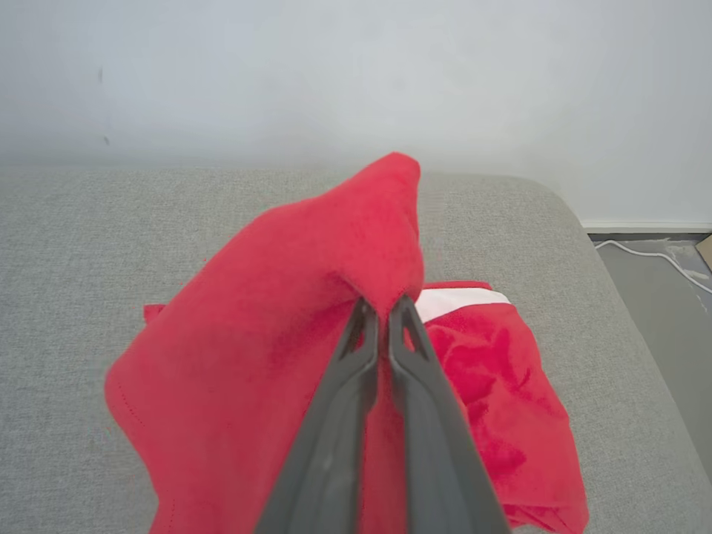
Of the point at (575, 269) and the point at (533, 126), the more remote from the camera is the point at (533, 126).
The point at (133, 140) has a depth from the camera of 0.48 m.
The point at (596, 122) is at a depth of 0.50 m.
